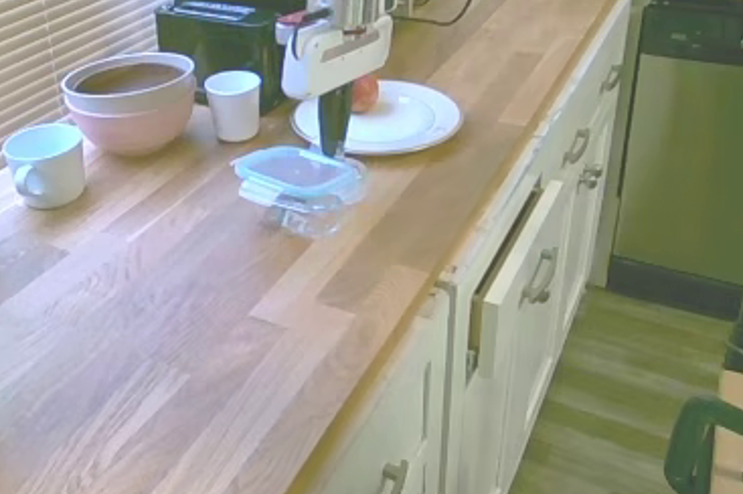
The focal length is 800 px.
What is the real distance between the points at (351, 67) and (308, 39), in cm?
10.1
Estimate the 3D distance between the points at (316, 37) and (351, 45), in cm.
8.3
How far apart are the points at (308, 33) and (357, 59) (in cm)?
10.4
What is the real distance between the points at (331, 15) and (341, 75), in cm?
7.8
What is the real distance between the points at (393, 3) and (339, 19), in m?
0.10
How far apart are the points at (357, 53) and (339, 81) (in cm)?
4.7
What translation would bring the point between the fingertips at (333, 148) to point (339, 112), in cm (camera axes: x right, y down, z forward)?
0.5, -4.5, -3.5
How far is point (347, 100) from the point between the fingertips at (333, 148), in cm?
6.8
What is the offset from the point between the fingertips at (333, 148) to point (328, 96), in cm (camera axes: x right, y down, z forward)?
-0.9, -6.5, -4.7
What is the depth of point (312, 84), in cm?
90.7
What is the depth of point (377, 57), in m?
1.01
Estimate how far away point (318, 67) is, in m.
0.91
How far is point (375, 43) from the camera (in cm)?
100.3
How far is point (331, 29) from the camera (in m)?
0.92
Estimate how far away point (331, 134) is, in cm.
100.2
